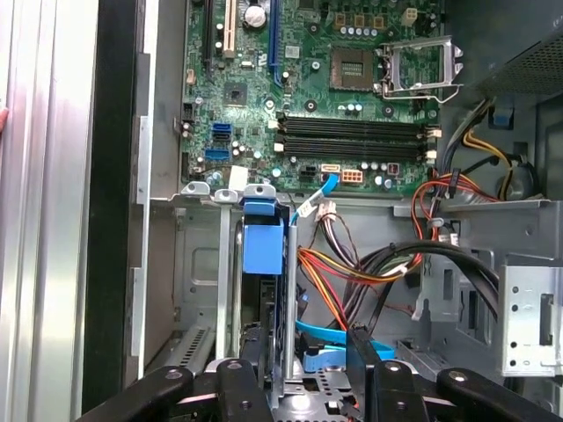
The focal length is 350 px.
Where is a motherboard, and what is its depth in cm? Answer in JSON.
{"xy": [284, 105], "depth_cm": 32.9}
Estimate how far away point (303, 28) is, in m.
0.333
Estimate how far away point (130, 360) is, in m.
0.175
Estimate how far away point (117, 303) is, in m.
0.169
